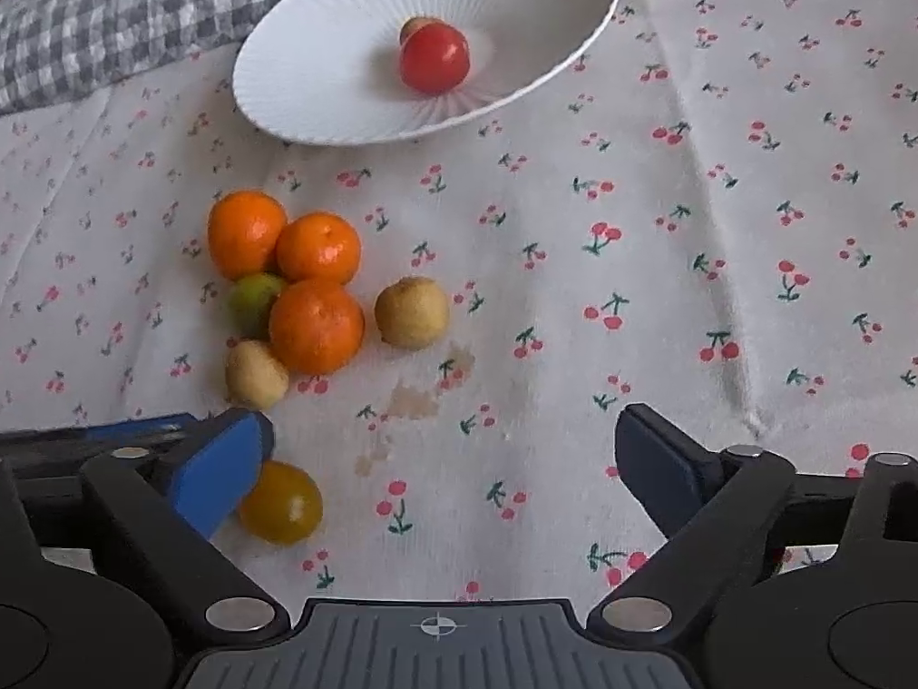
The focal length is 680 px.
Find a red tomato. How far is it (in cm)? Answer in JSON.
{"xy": [436, 50], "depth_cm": 33.6}
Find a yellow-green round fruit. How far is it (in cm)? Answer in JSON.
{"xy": [411, 312], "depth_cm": 24.9}
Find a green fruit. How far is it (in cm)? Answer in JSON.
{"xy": [255, 291], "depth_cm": 27.3}
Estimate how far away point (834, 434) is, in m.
0.188
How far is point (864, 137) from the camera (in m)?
0.255
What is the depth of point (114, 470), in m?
0.082
